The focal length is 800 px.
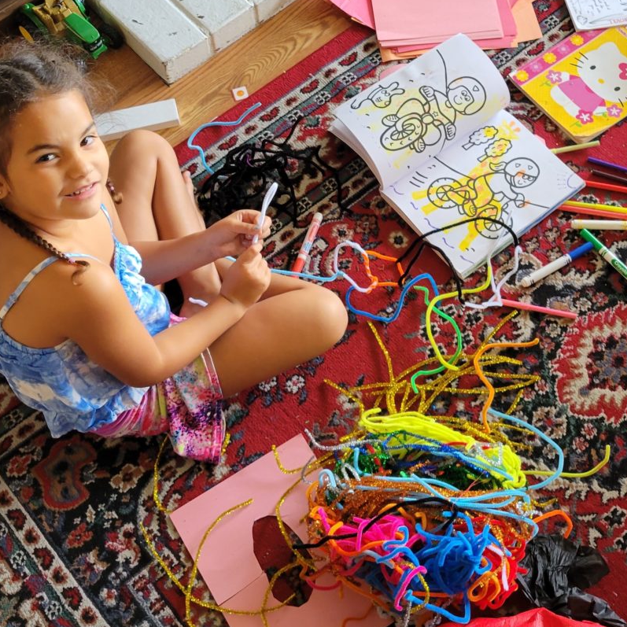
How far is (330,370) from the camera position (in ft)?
3.96

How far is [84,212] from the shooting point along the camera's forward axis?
82 cm

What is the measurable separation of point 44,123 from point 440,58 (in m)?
0.77

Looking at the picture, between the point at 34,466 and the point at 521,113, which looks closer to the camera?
the point at 34,466

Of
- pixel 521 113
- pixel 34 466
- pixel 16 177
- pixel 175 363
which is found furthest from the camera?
pixel 521 113

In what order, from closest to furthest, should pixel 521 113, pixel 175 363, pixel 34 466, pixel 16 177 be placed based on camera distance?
pixel 16 177 < pixel 175 363 < pixel 34 466 < pixel 521 113

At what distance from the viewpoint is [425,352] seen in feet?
3.98

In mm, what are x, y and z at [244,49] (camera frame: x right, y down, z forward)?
(-128, -491, 1493)

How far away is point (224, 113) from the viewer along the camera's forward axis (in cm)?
143

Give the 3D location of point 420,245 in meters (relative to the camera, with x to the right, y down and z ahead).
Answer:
(0.17, -0.11, 1.28)

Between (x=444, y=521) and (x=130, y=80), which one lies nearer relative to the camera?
(x=444, y=521)

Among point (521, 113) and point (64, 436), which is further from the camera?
point (521, 113)

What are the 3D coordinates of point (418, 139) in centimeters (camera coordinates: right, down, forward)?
(17, -28, 130)

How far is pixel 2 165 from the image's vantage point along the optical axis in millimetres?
778

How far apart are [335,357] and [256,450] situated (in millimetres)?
182

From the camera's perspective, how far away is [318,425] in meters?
1.17

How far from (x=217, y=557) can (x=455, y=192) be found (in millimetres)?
668

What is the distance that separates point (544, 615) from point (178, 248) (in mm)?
645

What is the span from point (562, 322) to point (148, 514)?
2.21ft

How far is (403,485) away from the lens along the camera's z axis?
3.29 feet

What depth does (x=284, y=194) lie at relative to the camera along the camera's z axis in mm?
1326

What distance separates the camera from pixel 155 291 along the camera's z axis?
1.04m

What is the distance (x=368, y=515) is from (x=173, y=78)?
2.89 ft
